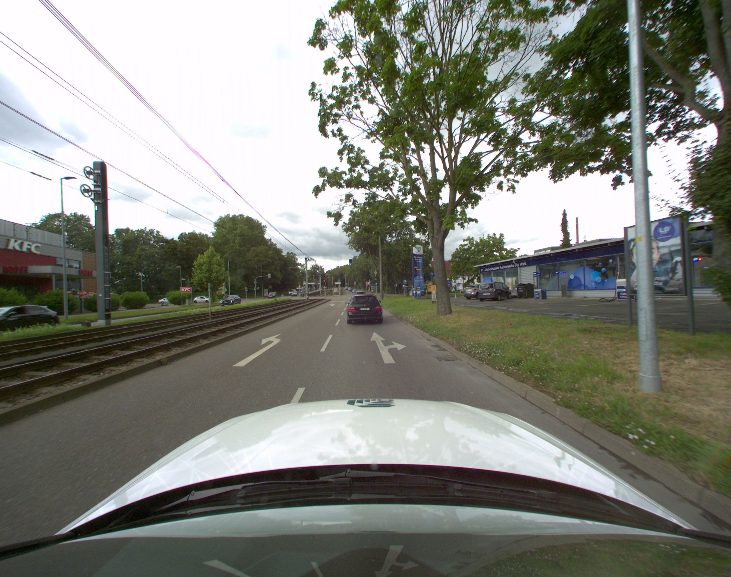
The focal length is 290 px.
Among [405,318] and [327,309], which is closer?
[405,318]

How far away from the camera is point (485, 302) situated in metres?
24.3

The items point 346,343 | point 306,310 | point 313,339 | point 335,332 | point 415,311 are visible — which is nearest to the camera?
point 346,343

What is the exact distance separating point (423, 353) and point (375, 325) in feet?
19.9

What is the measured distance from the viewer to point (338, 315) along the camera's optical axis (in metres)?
19.3

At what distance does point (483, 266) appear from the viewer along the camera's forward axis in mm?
36513

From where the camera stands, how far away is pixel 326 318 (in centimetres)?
1729

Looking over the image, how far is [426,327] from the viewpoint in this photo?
10.3 metres

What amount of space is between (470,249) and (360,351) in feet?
143

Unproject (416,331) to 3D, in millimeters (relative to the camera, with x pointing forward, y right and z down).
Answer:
(10933, 1968, 1611)

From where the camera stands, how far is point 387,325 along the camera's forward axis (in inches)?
500

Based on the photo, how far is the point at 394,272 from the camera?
1825 inches

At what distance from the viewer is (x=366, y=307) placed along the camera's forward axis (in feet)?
42.8

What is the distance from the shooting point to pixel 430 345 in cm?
808

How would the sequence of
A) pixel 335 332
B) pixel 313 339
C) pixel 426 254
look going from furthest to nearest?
pixel 426 254, pixel 335 332, pixel 313 339

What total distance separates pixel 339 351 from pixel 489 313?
21.8 feet

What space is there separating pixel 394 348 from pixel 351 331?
405 cm

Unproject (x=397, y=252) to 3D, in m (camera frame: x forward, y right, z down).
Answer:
(39.82, 4.51, -5.01)

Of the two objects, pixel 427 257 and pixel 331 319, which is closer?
pixel 331 319

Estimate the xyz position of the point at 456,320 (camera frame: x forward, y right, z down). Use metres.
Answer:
(11.20, 3.58, 1.23)

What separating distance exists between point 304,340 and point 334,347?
1682mm

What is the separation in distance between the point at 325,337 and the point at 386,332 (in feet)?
7.51

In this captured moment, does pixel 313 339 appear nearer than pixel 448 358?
No
